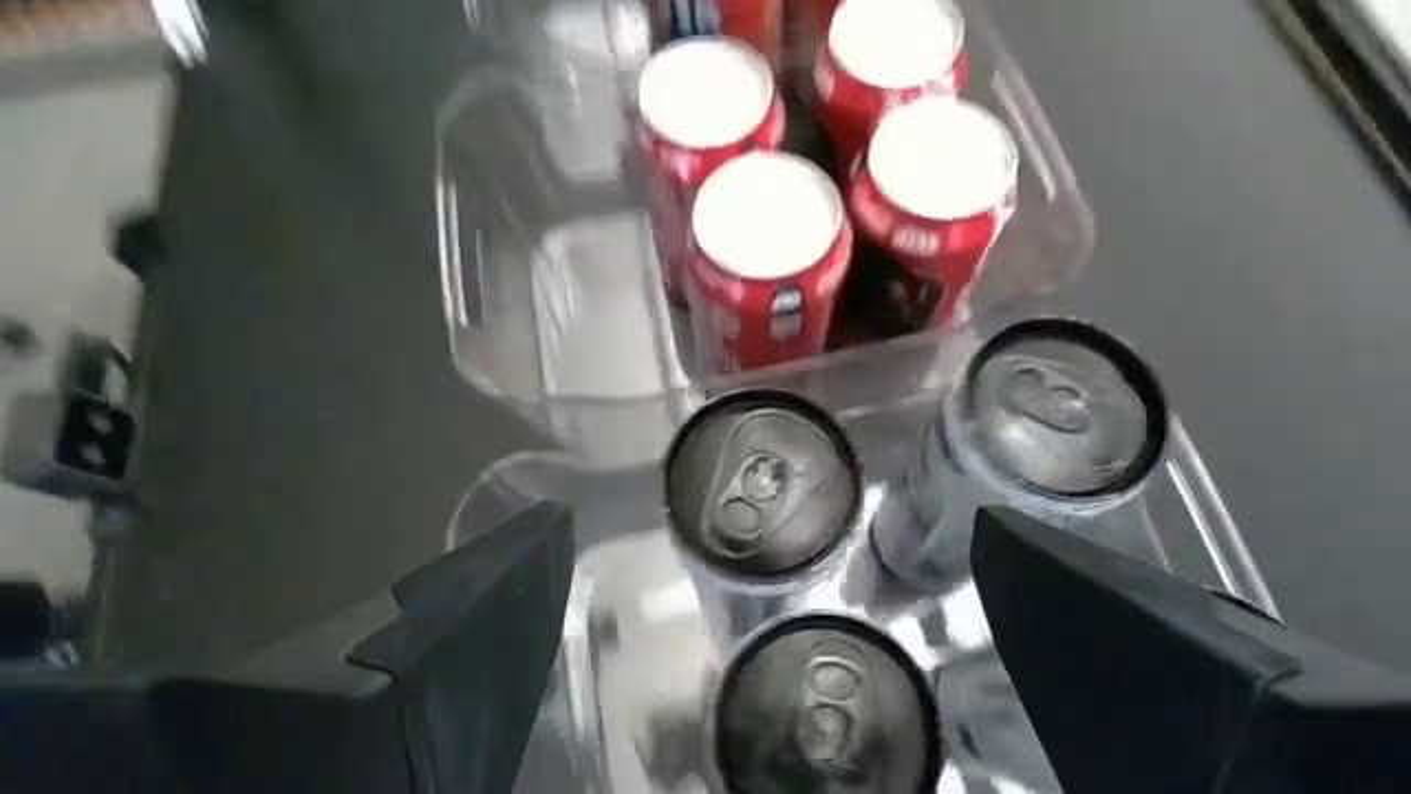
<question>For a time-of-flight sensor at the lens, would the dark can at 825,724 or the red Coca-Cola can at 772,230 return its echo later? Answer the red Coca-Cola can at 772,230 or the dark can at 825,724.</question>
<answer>the red Coca-Cola can</answer>
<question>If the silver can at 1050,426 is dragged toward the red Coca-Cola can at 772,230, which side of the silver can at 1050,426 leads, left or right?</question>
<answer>left</answer>
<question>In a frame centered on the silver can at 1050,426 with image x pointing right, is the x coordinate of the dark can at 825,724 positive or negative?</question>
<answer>negative</answer>
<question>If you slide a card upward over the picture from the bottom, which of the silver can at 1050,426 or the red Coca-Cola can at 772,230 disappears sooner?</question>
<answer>the silver can</answer>
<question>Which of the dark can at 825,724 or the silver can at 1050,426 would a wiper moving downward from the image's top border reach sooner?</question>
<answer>the silver can</answer>
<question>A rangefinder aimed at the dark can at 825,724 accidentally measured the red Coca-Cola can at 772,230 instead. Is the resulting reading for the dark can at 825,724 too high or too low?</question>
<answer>too high</answer>
